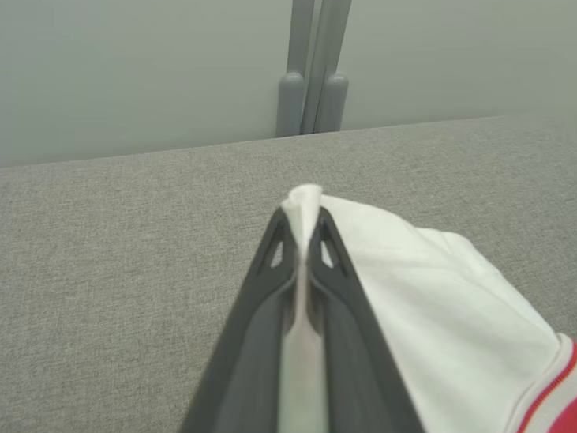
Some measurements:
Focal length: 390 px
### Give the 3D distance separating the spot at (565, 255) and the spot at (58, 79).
Close to 57.9 centimetres.

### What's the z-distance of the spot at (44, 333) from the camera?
I'd estimate 19.4 centimetres.

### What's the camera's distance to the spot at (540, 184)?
That's 29.5 centimetres.

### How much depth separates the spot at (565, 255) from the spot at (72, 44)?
By about 21.0 centimetres.

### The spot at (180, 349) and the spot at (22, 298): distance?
I'd say 9.2 centimetres.

